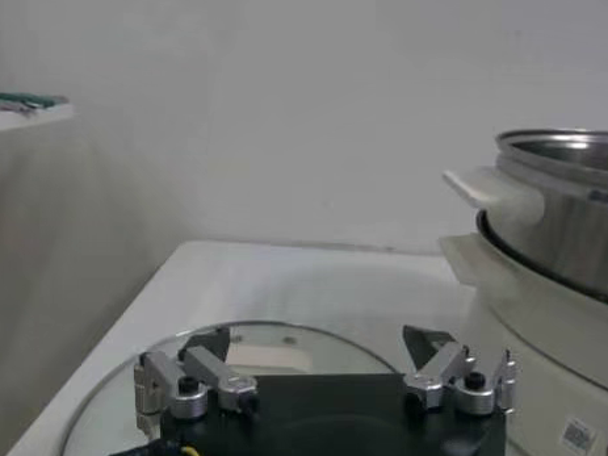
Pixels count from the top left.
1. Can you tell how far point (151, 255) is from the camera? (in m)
approx. 0.716 meters
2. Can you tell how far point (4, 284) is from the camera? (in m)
approx. 0.754 meters
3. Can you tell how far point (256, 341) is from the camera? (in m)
approx. 0.438 meters
